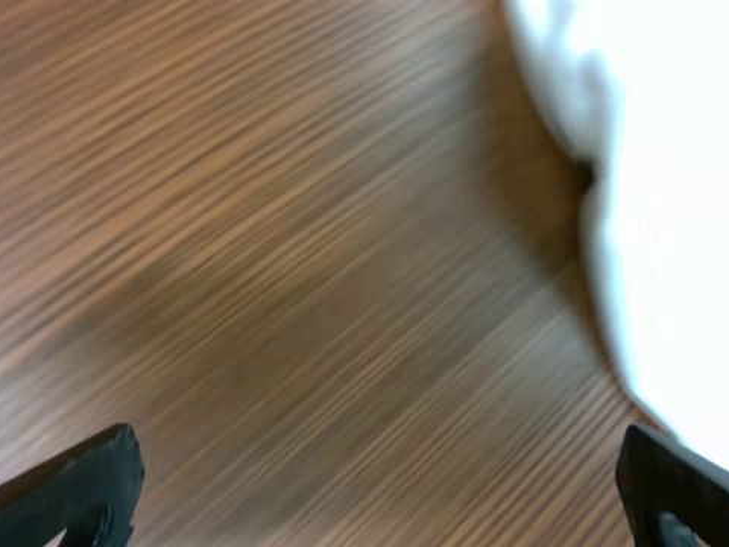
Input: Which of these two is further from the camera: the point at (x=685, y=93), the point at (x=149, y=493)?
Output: point at (x=685, y=93)
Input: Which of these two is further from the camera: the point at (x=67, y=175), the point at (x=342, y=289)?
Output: point at (x=342, y=289)
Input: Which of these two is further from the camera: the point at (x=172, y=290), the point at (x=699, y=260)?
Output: point at (x=699, y=260)
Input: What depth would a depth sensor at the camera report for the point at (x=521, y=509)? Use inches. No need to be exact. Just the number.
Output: 7
